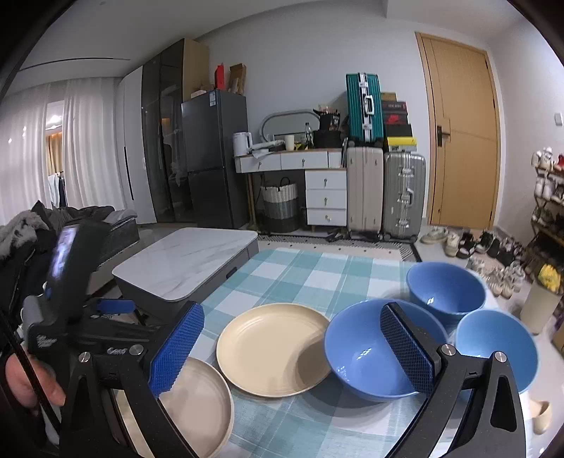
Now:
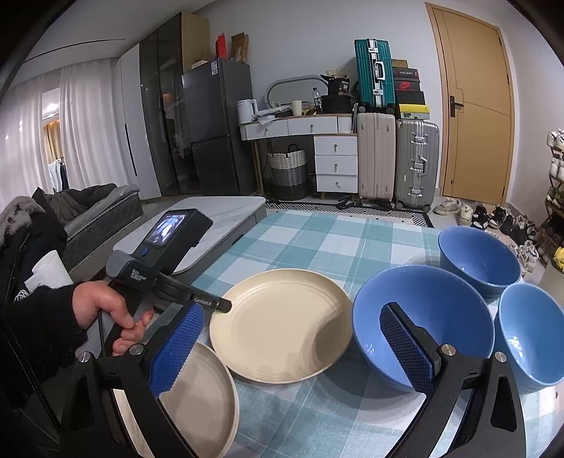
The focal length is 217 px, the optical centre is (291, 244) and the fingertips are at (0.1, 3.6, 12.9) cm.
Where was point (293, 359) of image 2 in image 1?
[279, 378]
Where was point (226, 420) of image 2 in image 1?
[223, 422]
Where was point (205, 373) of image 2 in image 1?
[204, 384]
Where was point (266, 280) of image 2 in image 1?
[259, 313]
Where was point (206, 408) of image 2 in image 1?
[205, 412]
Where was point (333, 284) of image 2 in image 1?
[318, 314]
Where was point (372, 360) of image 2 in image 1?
[344, 378]
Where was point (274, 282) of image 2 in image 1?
[266, 315]
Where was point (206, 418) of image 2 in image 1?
[205, 421]
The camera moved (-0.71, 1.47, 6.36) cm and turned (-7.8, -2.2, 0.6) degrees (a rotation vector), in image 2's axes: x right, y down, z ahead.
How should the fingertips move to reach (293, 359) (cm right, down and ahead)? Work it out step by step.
Match in image 1: (279, 378)
Lens distortion: too large to triangulate
Estimated depth ~ 24.3 cm
Right of the camera ~ 0.2 cm
Down from the camera ~ 14.4 cm
From the fingertips = (right, down, depth) - fingertips = (0.2, 14.4, 24.3) - (0.1, 3.6, 12.9) = (0.1, 10.8, 11.4) cm
Is that point where the fingertips would close? no
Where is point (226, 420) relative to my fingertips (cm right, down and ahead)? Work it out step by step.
Match in image 1: (223, 422)
Lens distortion: too large to triangulate
Estimated depth ~ 16.3 cm
Right of the camera ~ -6.8 cm
Down from the camera ~ 18.5 cm
From the fingertips = (right, down, depth) - fingertips = (-6.8, 18.5, 16.3) - (0.1, 3.6, 12.9) = (-6.9, 14.9, 3.4) cm
Is that point where the fingertips would close? no
